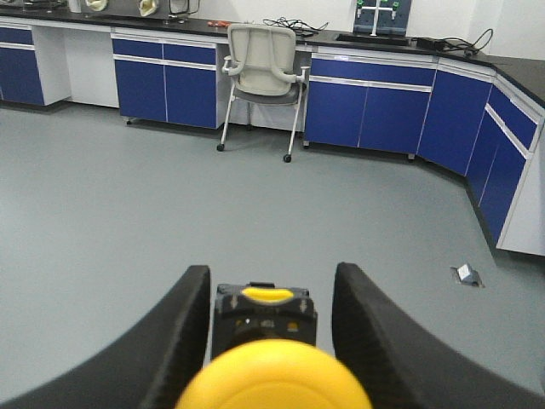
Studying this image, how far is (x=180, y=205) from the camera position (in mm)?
2149

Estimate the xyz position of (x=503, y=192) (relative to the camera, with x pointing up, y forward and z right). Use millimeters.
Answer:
(-3, 1905, 1040)

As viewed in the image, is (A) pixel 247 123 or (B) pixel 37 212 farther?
(A) pixel 247 123

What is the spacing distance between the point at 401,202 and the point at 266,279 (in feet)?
3.559

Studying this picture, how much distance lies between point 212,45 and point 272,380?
123.19 inches

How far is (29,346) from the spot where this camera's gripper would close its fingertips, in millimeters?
1420

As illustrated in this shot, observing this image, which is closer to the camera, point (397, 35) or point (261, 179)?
point (261, 179)

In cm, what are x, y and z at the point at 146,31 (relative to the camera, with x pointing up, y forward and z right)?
(115.3, 304.3, -89.8)

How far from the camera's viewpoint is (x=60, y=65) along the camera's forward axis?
141.25 inches

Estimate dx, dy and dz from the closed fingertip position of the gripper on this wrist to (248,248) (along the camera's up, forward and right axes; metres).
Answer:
(-0.217, 1.698, -0.103)

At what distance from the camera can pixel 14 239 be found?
6.344 ft

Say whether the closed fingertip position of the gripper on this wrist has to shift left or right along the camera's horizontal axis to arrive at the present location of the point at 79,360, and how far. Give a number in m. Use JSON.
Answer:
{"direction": "left", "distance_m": 0.557}

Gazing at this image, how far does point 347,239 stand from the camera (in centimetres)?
195.1

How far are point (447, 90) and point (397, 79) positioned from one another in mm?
323

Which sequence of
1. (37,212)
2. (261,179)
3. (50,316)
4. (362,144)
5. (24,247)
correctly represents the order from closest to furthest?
(50,316) < (24,247) < (37,212) < (261,179) < (362,144)

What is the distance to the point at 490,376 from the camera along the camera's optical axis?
7.0 centimetres

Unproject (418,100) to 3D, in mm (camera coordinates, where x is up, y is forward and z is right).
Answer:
(613, 2837, 982)

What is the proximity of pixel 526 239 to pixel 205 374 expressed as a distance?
200.7 cm

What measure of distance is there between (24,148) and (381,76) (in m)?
2.456

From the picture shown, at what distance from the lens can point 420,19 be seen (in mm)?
3243

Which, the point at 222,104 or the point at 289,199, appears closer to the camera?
the point at 289,199

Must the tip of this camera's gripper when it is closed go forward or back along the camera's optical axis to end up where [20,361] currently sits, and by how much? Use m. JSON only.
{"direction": "forward", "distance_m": 1.090}

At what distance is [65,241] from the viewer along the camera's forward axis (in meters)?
1.929

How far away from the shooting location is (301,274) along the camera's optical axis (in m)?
1.659

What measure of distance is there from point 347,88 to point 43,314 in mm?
2252

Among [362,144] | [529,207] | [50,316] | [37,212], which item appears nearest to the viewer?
[50,316]

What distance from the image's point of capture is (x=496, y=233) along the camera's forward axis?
1.874 metres
